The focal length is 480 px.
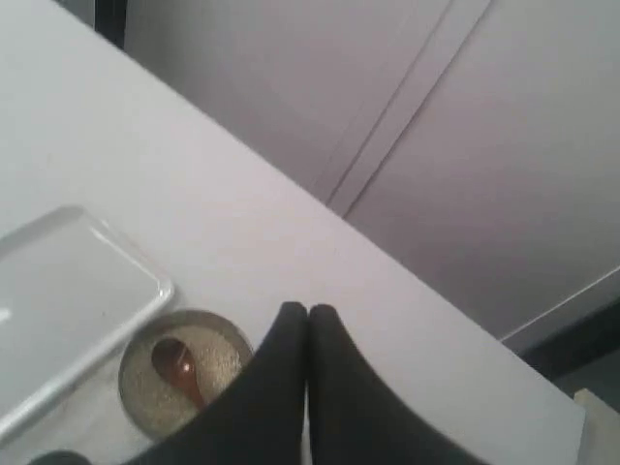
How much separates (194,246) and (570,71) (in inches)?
29.28

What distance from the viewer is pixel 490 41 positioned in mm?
929

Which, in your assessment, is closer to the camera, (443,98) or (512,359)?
(512,359)

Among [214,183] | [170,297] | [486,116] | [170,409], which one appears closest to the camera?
[170,409]

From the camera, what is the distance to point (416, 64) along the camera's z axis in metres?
1.023

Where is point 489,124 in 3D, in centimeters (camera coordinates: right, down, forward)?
(38.5, -18.5, 102.2)

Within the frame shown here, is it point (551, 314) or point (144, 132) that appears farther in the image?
point (551, 314)

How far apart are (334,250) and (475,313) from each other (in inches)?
30.37

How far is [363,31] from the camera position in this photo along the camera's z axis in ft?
3.406

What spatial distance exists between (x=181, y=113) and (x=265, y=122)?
51.4 centimetres

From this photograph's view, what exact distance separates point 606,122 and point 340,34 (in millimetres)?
562

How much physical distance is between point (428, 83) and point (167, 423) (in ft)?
2.780

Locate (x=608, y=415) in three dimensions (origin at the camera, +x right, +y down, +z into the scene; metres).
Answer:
(0.454, 0.308, 0.728)

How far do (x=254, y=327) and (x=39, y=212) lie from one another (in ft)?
1.043

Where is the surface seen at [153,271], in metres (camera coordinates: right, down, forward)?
(-0.201, 0.078, 0.620)

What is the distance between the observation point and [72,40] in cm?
89.1

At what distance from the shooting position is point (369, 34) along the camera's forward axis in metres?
1.035

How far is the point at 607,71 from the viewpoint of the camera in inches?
33.65

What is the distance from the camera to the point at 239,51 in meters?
1.243

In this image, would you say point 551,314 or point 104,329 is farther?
point 551,314

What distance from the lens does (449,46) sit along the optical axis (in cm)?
97.0

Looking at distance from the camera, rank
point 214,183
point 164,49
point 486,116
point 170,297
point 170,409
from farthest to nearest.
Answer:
point 164,49, point 486,116, point 214,183, point 170,297, point 170,409

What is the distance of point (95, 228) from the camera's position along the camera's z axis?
2.088 feet
